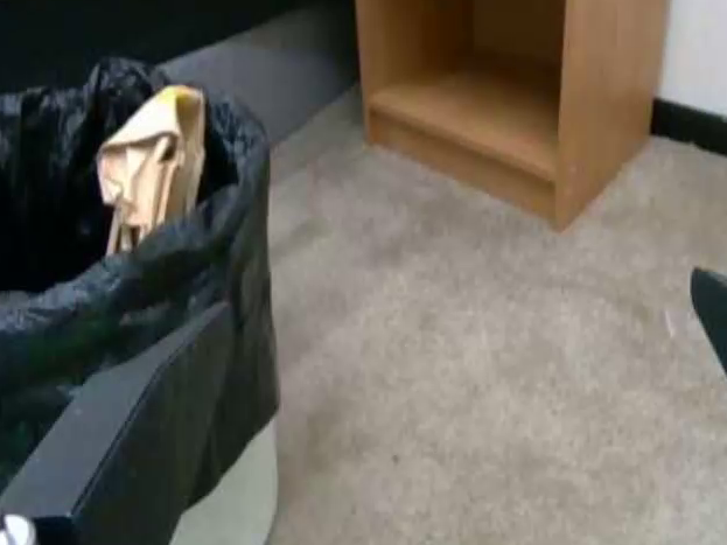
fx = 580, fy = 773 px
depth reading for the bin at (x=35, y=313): 11.8 inches.
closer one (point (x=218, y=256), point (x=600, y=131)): Point (x=218, y=256).
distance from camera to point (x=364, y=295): 29.1 inches.
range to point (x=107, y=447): 3.4 inches.
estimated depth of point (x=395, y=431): 23.0 inches.
